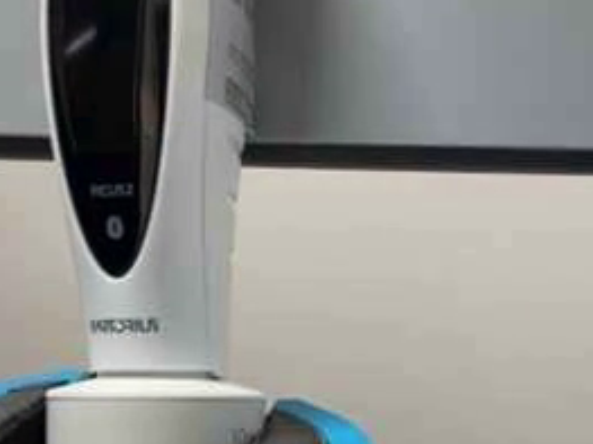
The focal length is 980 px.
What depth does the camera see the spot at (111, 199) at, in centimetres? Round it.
13 cm.
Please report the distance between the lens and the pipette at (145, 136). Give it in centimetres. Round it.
12 cm.
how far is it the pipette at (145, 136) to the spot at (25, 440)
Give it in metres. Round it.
0.04 m.
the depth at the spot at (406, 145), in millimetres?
190 mm.
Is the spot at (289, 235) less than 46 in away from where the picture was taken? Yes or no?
Yes.
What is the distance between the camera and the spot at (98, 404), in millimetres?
116 mm.
